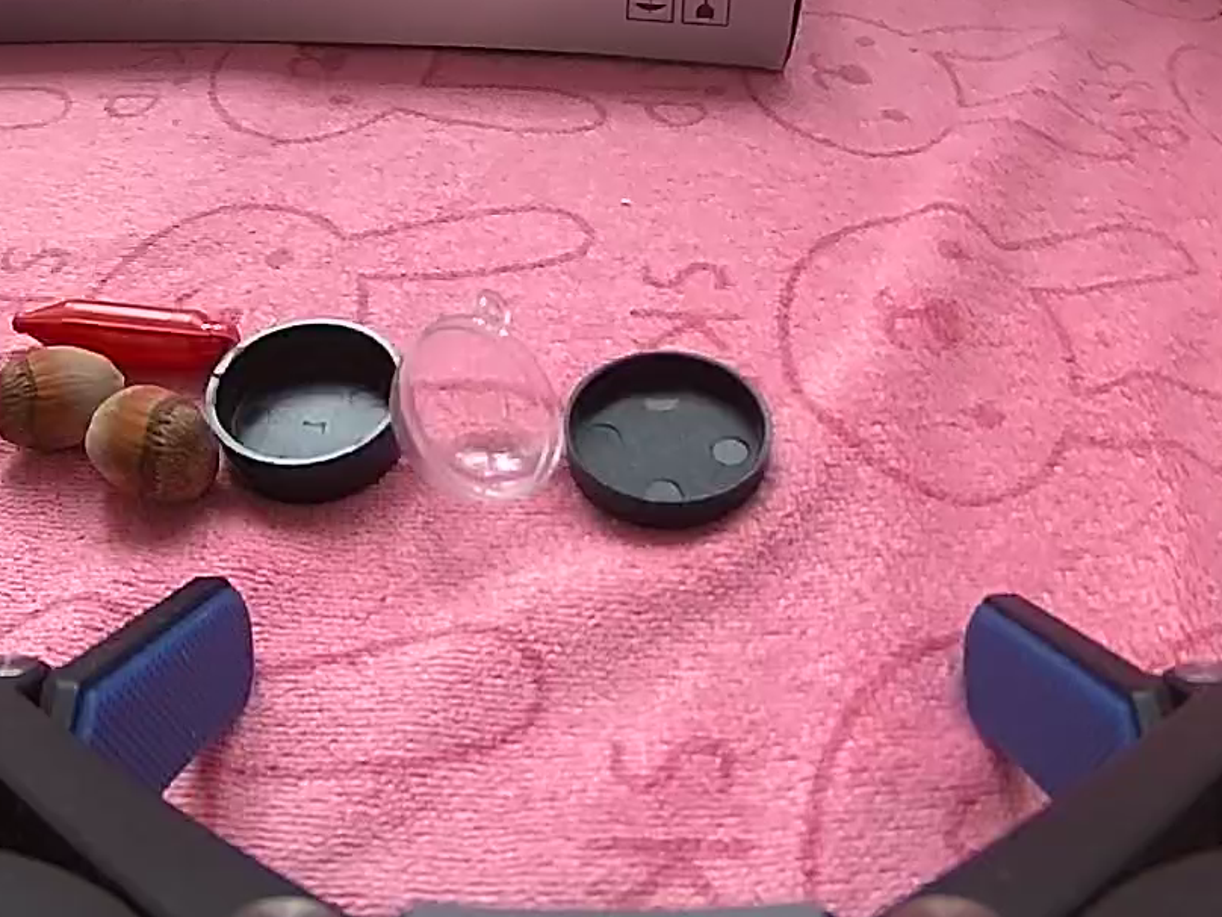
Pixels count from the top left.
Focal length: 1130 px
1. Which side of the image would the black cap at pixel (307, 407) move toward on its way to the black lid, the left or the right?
Right
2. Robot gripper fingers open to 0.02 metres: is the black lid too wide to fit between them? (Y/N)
Y
